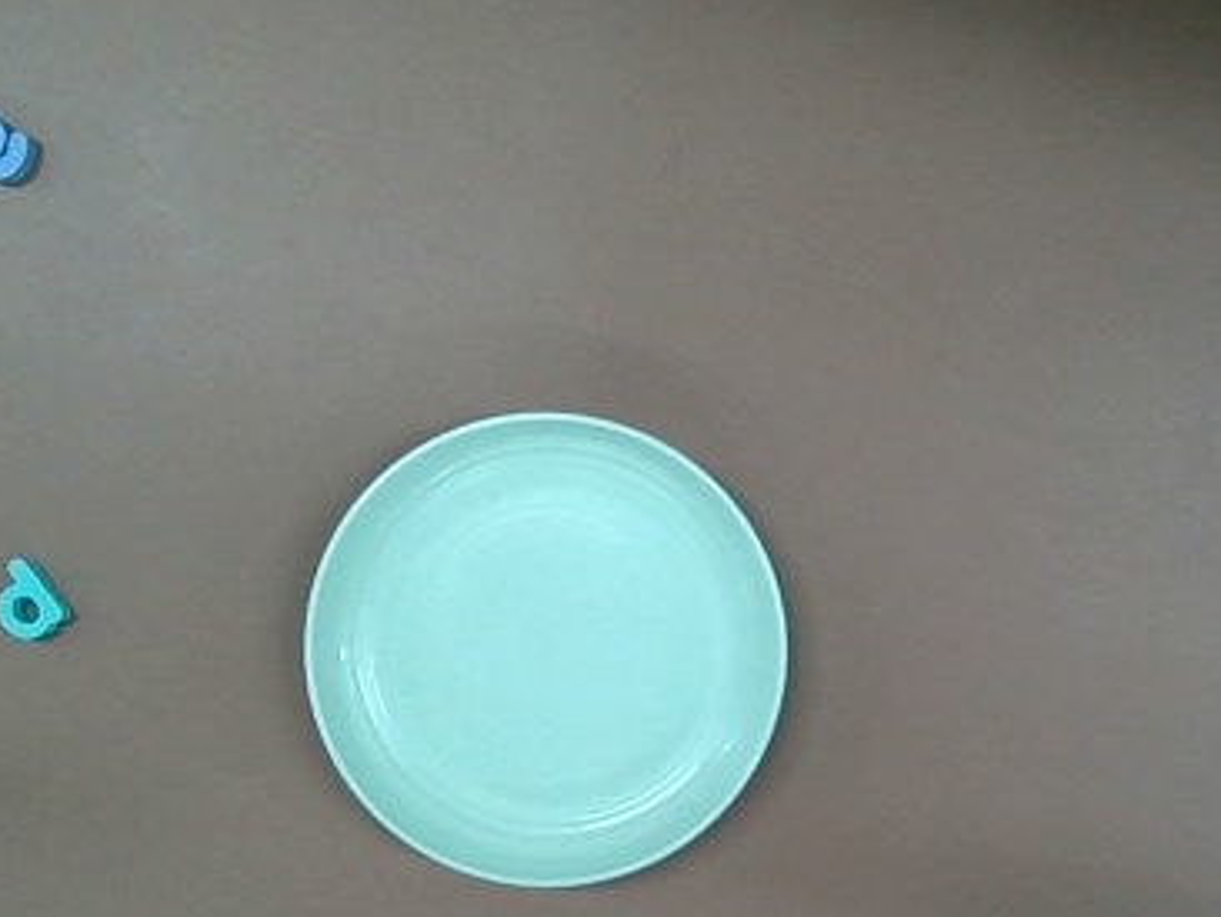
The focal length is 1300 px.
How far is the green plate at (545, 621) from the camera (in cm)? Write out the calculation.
True span ~ 19.9 cm
Edges: (305, 650), (785, 650)
Span in pixels = 785 - 305 = 480 px
Depth = focal length * true span / span in pixels = 1300 * 19.9 / 480 = 53.9 cm
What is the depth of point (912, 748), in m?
0.571
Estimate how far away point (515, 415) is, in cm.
52.4
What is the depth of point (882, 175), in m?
0.549
